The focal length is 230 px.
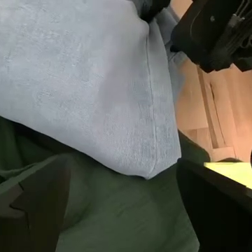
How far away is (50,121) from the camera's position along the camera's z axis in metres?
0.159

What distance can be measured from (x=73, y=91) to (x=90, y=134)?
0.111 ft

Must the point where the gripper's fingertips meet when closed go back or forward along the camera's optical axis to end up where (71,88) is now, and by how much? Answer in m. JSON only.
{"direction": "forward", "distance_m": 0.053}

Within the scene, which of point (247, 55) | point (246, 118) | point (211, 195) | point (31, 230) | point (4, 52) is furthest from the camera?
point (246, 118)

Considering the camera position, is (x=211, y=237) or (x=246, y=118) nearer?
(x=211, y=237)

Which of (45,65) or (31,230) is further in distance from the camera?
(45,65)

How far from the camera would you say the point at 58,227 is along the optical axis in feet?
0.281

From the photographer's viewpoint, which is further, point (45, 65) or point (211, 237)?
point (45, 65)

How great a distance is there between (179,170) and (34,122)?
108 mm

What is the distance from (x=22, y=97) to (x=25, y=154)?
0.087 m

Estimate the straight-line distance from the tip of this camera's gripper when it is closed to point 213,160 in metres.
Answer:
0.250

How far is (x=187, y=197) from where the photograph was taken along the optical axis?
9.7 cm

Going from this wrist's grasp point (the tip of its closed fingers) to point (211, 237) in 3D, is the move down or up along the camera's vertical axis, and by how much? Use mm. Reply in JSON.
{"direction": "down", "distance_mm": 20}

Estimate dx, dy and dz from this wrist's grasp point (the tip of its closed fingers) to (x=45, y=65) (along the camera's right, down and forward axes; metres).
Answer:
(-0.057, -0.062, 0.047)

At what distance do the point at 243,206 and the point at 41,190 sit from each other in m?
0.059

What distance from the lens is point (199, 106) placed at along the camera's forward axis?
0.335 meters

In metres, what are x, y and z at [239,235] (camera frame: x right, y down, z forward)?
(0.033, 0.032, 0.069)

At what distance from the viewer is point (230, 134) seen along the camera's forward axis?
34.3cm

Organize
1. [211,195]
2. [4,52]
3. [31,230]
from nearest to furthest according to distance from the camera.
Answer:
[31,230], [211,195], [4,52]

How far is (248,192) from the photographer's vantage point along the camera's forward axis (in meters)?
0.076

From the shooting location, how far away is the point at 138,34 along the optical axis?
0.192 m

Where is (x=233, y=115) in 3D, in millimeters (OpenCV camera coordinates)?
(157, -16, 349)

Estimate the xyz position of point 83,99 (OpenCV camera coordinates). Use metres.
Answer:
(-0.032, -0.020, 0.166)

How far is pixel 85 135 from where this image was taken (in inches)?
6.54

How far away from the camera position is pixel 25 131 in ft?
0.732

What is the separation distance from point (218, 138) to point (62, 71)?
0.838ft
